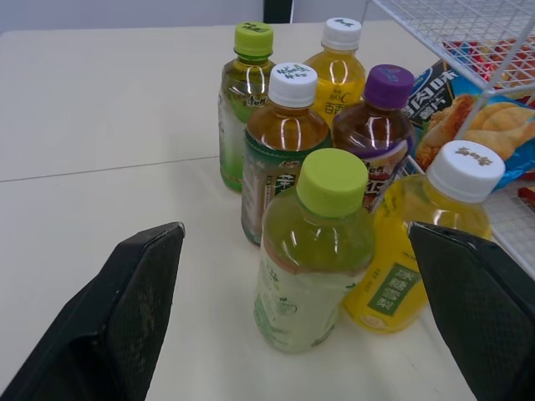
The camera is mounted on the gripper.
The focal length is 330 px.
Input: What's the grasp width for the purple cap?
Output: about 28 millimeters
